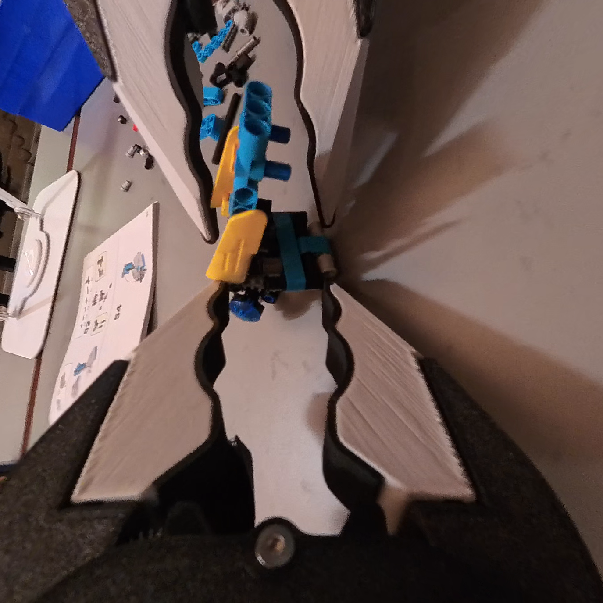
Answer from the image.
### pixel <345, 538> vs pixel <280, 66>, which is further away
pixel <280, 66>

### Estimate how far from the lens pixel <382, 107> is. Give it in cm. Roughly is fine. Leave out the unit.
17

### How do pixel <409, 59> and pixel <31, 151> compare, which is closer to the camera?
pixel <409, 59>

